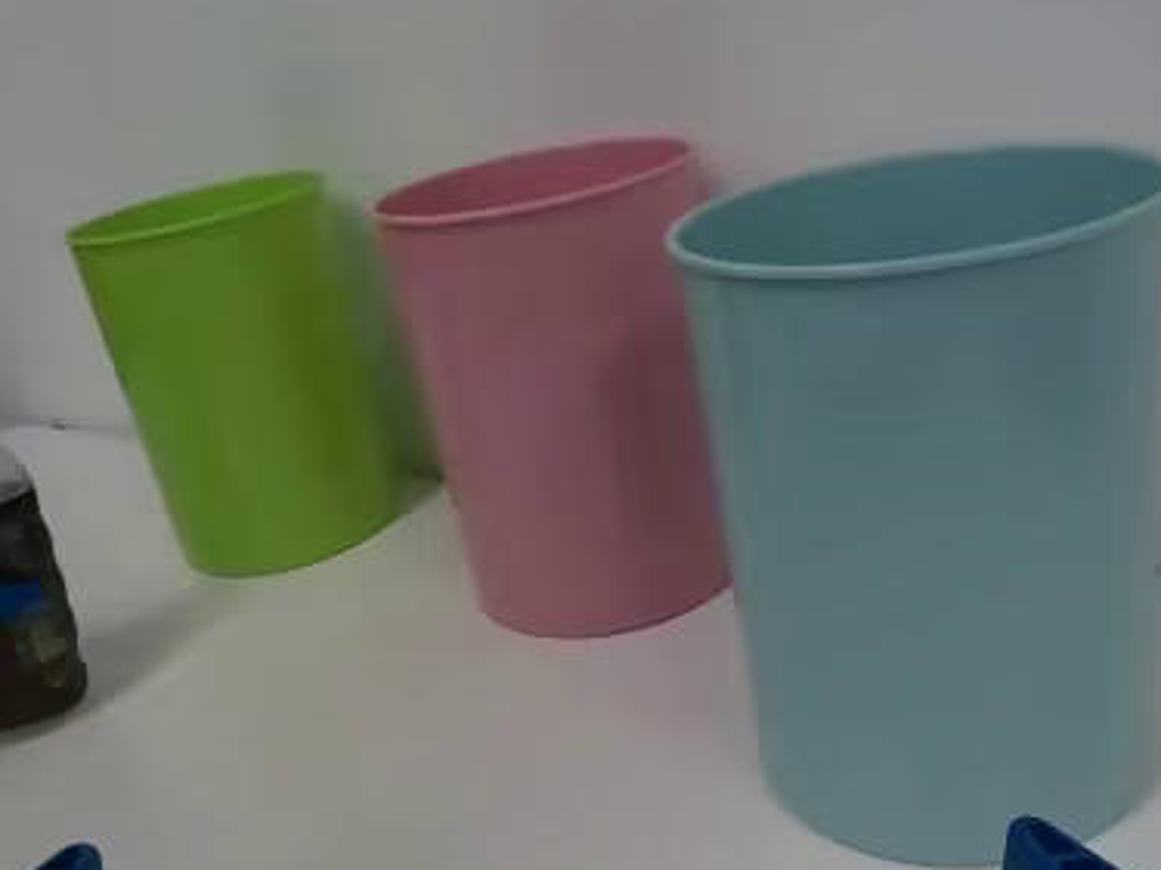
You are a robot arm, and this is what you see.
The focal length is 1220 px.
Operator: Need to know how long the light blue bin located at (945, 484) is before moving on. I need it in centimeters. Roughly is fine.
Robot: approximately 26 centimeters
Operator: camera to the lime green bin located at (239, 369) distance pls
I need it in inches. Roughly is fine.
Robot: approximately 27 inches
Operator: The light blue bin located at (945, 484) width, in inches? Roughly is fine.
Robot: approximately 5 inches
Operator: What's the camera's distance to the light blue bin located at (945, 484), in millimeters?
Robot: approximately 349 millimeters
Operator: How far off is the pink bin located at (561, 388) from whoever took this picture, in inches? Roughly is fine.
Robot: approximately 21 inches
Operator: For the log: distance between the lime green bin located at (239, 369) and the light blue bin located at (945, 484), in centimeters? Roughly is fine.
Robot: approximately 45 centimeters
